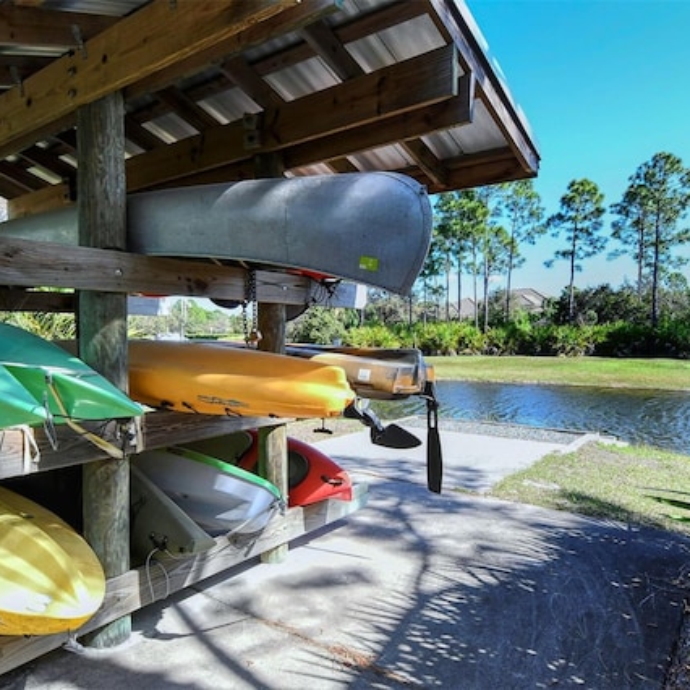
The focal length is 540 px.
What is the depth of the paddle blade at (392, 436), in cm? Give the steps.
Opposite edges: (369, 435), (420, 440)
Actual size ≈ 25.1 cm
Size in the image = √((420 - 369)² + (440 - 435)²) = 51 px
Depth = focal length × actual size / size in the image = 540 × 25.1 / 51 = 265.8 cm
